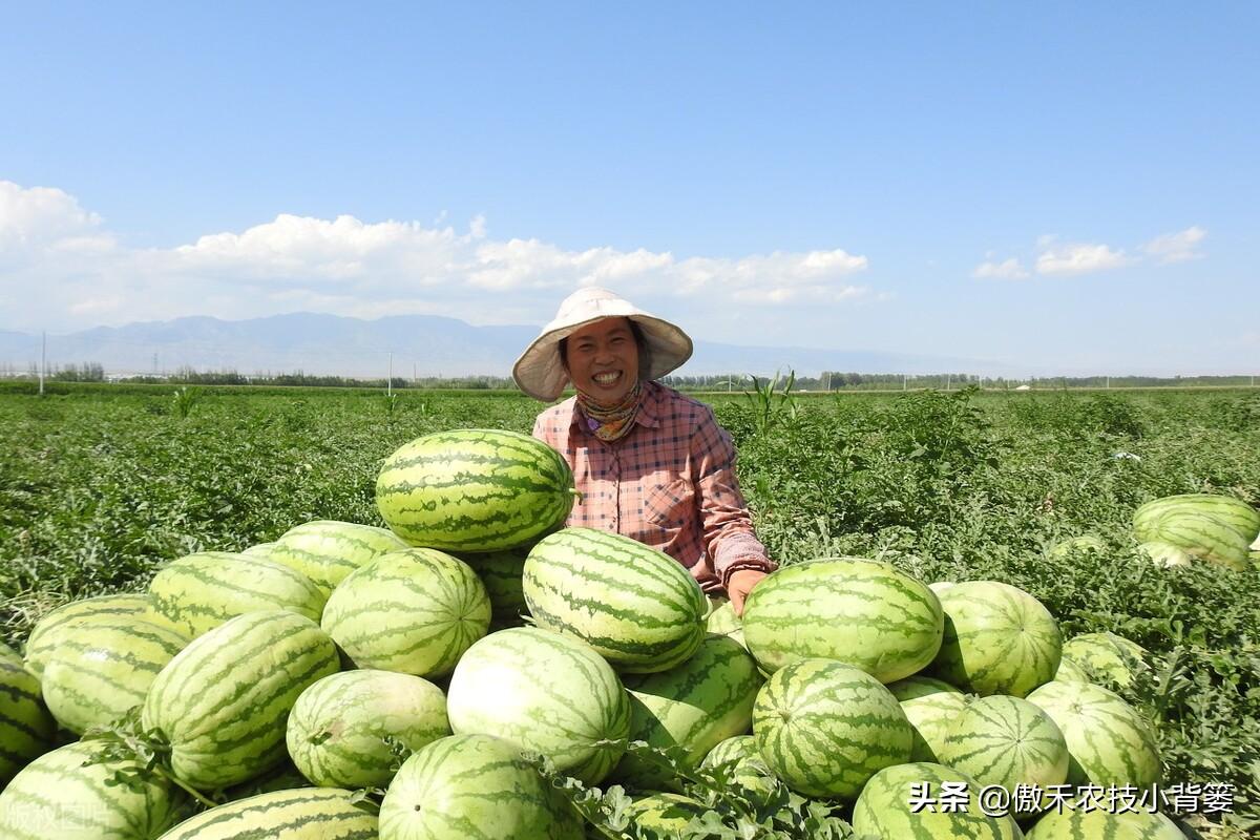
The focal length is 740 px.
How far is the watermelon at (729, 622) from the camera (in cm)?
271.7
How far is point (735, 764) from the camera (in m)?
2.00
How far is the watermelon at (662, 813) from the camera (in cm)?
176.4
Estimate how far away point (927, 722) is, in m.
2.15
